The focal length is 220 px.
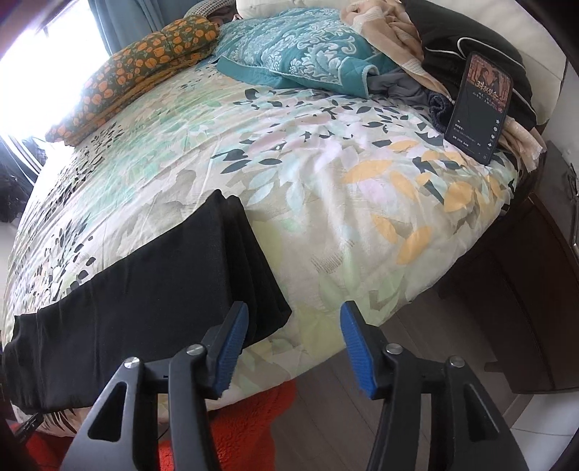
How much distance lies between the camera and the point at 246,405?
19.4cm

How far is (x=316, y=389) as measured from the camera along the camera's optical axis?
1.687 ft

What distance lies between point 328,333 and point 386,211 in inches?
4.46

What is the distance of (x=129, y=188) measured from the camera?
0.297 m

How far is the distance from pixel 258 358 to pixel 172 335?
0.072 metres

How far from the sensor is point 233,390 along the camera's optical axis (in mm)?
160

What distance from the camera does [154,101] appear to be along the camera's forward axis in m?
0.537

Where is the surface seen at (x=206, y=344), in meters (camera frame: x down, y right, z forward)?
(0.038, -0.035, 0.078)

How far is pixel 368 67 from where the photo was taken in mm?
225

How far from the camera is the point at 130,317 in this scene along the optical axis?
0.164 meters

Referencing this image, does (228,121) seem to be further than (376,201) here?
Yes

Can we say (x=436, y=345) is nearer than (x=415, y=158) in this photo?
No

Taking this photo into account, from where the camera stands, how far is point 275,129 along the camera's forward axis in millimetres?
275

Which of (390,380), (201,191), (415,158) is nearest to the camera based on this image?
(390,380)

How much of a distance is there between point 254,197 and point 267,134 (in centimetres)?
11.5

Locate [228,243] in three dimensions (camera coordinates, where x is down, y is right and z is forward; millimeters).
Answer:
(-4, -50, 170)

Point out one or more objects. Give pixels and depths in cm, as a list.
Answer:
- black pants (152, 290): 17.1 cm

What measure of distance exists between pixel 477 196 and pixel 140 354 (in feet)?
1.199
